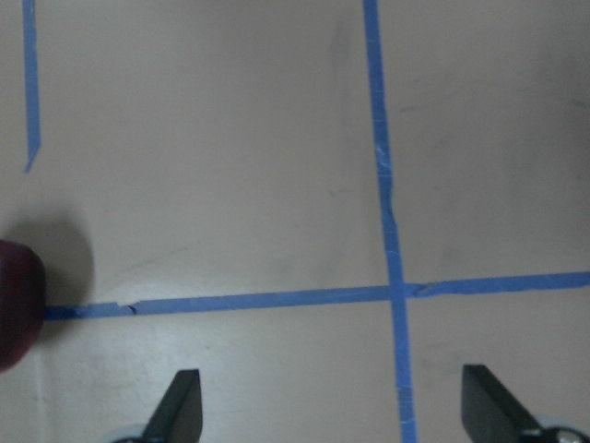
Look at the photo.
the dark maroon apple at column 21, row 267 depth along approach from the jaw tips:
11.6 cm.
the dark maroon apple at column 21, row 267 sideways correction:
Left by 19.1 cm.
